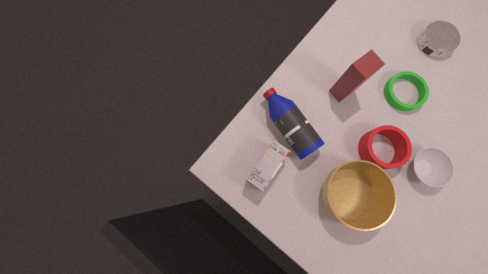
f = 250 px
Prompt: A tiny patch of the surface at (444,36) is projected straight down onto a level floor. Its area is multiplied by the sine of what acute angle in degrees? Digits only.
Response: 90

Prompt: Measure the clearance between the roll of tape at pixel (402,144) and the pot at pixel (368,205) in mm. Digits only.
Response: 11

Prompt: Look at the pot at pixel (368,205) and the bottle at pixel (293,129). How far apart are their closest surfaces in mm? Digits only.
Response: 53

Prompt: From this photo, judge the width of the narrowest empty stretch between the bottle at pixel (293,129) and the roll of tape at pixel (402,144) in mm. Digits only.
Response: 88

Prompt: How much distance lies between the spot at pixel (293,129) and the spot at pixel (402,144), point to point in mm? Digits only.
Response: 249

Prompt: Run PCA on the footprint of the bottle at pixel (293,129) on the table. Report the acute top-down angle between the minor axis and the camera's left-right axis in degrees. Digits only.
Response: 34

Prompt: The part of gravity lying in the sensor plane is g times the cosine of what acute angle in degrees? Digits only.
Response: 78

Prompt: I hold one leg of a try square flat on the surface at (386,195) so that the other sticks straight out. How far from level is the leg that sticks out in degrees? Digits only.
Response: 6

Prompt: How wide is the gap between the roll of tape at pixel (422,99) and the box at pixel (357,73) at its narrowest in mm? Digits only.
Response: 70

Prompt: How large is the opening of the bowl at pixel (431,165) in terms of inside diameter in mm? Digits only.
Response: 82

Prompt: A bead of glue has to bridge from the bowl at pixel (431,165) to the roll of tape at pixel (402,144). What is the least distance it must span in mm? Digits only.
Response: 16

